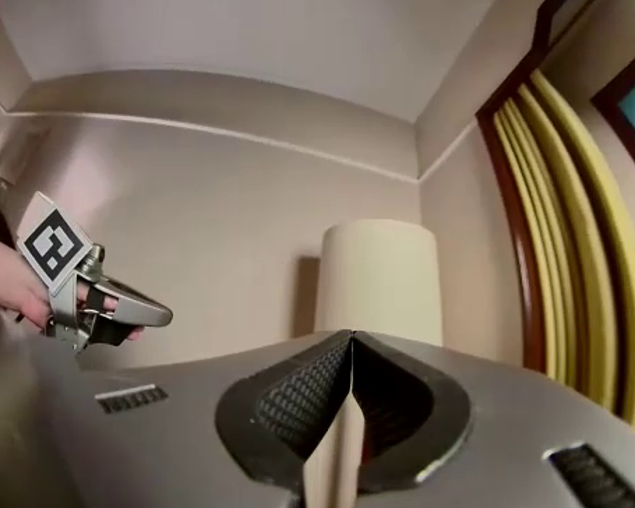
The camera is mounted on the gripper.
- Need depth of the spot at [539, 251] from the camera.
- approximately 41.4 centimetres
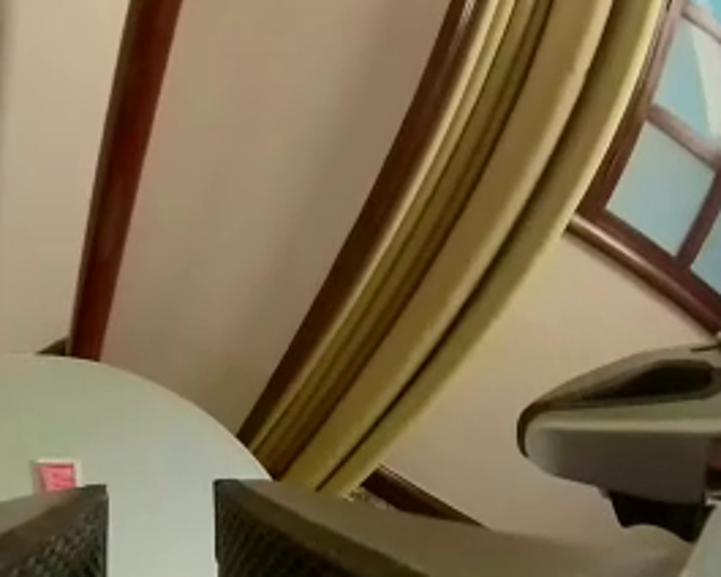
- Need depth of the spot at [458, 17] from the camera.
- approximately 62.6 centimetres
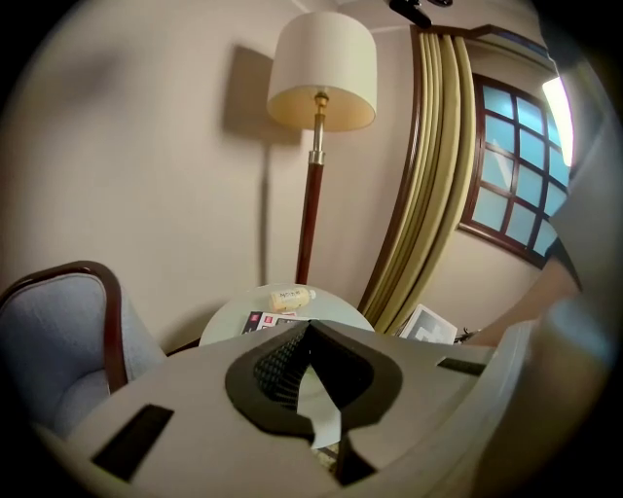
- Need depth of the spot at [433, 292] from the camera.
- approximately 84.5 centimetres
